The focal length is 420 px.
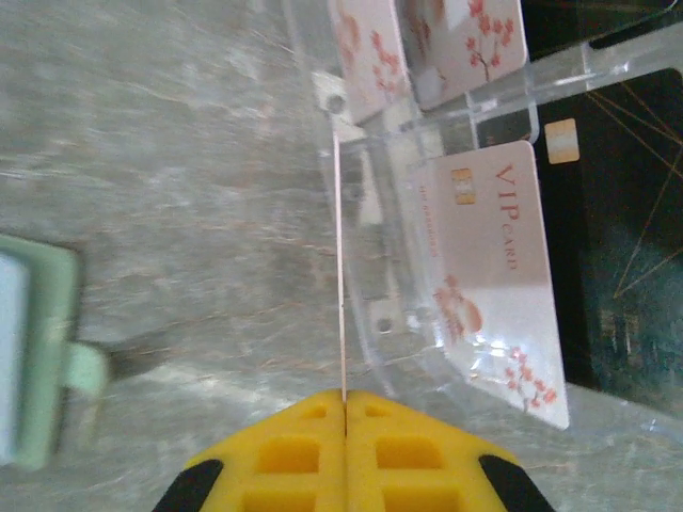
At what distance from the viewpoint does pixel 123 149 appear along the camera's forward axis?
0.568 ft

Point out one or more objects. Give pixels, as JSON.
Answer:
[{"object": "clear plastic tray", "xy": [374, 288]}]

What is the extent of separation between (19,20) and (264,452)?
0.634 feet

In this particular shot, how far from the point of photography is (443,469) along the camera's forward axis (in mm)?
63

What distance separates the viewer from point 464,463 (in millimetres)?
62

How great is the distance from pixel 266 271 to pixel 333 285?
0.100 ft

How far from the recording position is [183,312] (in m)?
0.186

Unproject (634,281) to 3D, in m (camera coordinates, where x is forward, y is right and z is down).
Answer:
(0.106, 0.074, 0.007)

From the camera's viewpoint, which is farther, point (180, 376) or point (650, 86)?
point (180, 376)

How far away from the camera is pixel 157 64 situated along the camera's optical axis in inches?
6.61

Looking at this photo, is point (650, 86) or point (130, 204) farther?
point (130, 204)

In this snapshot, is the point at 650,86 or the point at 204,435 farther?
the point at 204,435

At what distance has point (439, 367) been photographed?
0.642 ft

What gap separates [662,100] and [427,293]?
4.57 inches

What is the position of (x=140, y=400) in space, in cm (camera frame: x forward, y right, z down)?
(19.3, -9.6, 6.9)

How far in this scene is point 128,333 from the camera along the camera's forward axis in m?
0.187

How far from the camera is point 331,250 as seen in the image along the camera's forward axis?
18.3 cm
